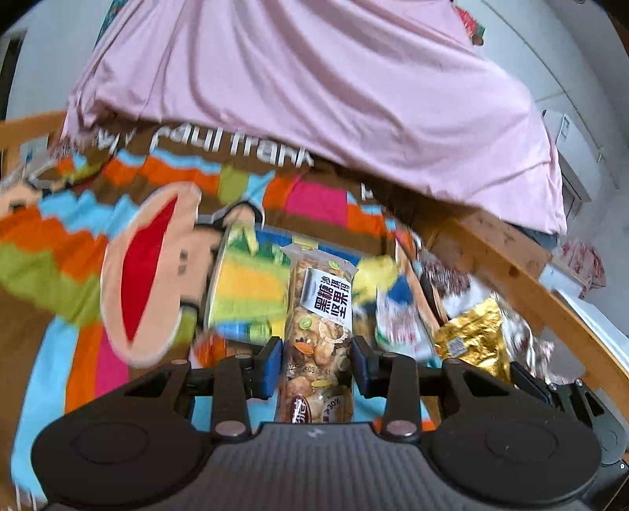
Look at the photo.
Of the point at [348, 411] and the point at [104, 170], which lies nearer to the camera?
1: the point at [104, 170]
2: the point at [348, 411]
2

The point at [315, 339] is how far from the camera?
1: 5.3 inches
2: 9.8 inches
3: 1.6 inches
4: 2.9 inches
1

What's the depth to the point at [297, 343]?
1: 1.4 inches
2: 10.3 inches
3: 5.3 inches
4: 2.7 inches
3

